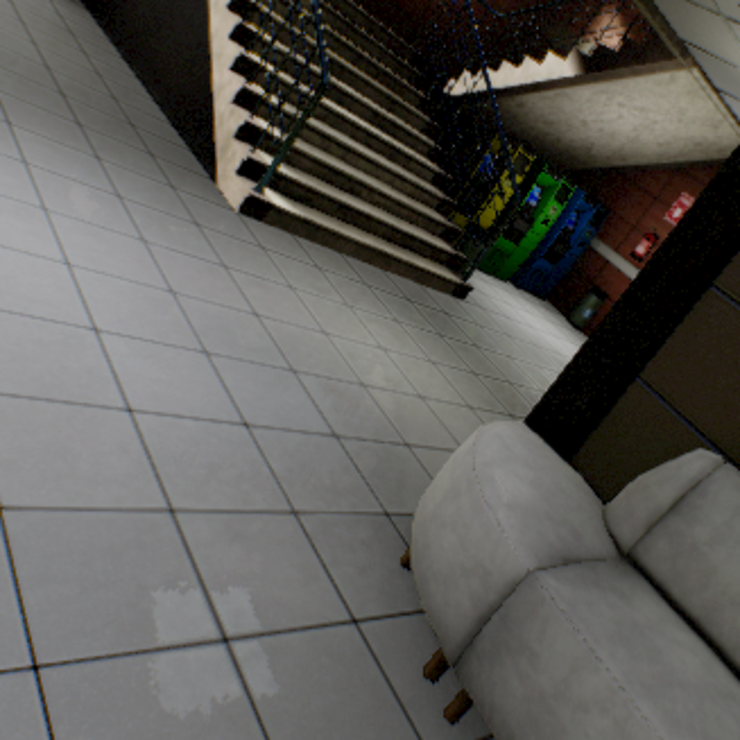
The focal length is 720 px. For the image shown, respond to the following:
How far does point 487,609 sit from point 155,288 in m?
2.32

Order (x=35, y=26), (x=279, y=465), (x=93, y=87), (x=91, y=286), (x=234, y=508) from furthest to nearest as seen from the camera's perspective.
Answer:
(x=35, y=26) > (x=93, y=87) > (x=91, y=286) > (x=279, y=465) > (x=234, y=508)

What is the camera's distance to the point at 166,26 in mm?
7139

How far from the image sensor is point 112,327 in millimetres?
3264

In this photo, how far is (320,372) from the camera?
4026 millimetres

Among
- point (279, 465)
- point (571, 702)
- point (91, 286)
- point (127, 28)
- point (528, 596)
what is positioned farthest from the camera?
point (127, 28)

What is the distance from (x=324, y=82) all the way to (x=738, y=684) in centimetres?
451

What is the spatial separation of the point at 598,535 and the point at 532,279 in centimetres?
752

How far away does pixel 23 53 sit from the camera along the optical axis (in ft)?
18.7

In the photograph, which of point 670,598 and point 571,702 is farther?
point 670,598

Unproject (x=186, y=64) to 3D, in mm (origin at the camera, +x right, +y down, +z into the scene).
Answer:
(-1587, -2766, 6695)

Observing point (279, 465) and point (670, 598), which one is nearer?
point (670, 598)

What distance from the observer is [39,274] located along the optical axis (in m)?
3.29

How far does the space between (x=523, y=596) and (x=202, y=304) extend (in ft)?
7.77

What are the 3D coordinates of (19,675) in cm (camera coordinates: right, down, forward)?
(-76, 67, 186)

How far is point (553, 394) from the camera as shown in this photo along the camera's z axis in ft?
10.7

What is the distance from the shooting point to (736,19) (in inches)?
191

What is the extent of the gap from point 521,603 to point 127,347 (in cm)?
191

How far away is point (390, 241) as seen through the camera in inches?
265

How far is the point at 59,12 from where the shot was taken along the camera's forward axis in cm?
744

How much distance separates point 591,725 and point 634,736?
0.12 m

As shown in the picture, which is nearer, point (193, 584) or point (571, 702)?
point (571, 702)

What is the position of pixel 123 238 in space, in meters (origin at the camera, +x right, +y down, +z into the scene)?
(-1.24, -0.71, 4.03)
